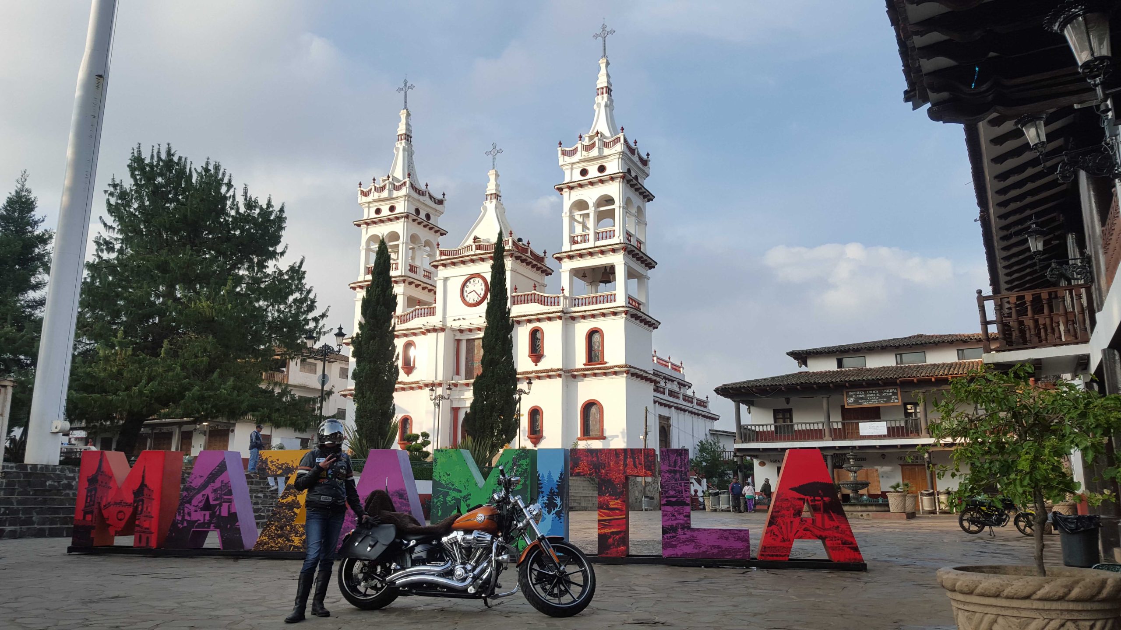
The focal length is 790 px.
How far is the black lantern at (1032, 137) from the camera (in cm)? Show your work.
Endpoints: (1039, 114), (1039, 155)
True size: about 34.2 cm
Size in the image = 155 - 114 = 41 px
Depth = focal length * true size / size in the image = 790 * 34.2 / 41 = 659.0 cm
